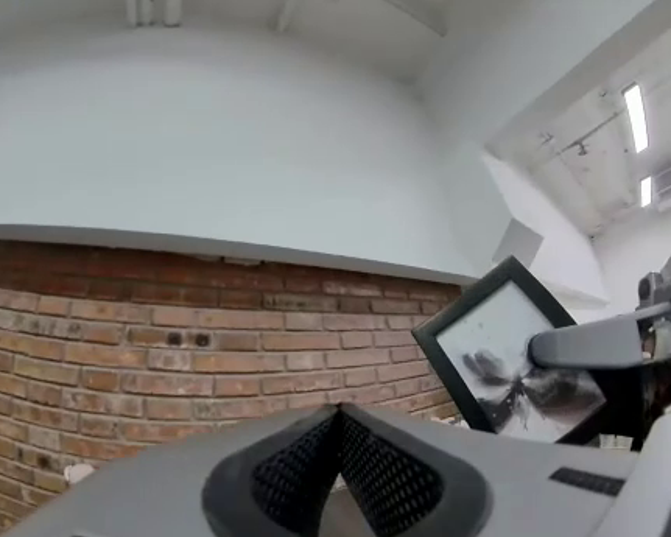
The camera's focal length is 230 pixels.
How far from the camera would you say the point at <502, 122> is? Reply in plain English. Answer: Its depth is about 99.5 centimetres.
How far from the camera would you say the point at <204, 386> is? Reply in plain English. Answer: Its depth is about 51.0 centimetres.
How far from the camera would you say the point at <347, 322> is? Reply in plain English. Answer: Its depth is about 75.3 centimetres.
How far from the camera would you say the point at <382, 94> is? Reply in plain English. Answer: Its depth is about 130.9 centimetres.
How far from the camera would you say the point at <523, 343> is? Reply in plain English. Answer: Its depth is about 14.3 centimetres.
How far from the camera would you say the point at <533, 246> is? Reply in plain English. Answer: Its depth is about 99.9 centimetres.
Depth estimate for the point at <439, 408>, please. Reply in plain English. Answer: About 75.5 centimetres.
